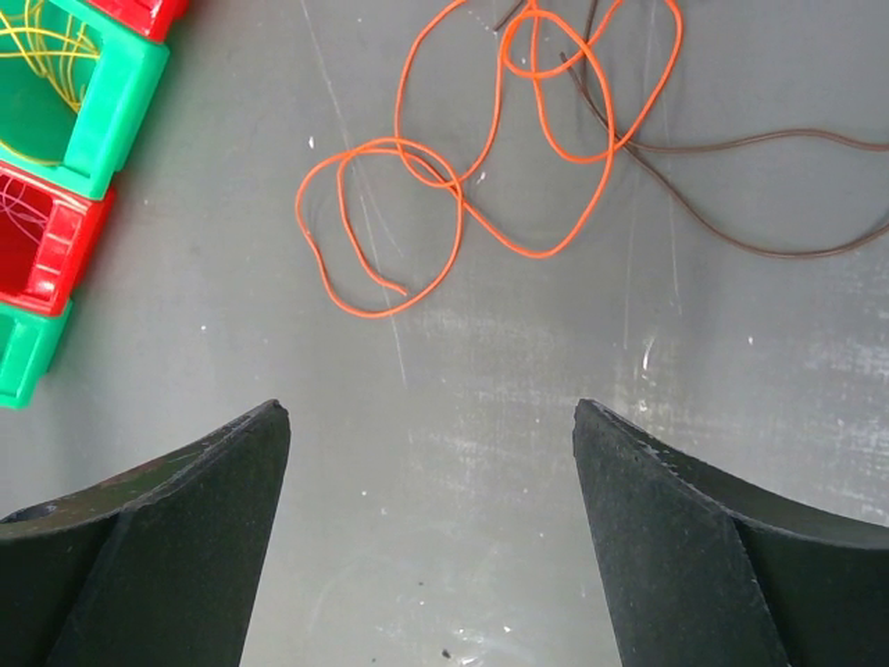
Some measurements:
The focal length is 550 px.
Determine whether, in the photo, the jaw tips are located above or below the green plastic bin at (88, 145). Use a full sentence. In the photo, the jaw tips are below the green plastic bin at (88, 145).
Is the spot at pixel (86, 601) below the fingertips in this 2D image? Yes.
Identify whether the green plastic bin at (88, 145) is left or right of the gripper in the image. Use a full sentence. The side of the gripper that the green plastic bin at (88, 145) is on is the left.
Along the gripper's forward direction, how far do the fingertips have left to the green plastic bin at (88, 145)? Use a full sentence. The axial distance from the jaws to the green plastic bin at (88, 145) is 245 mm.
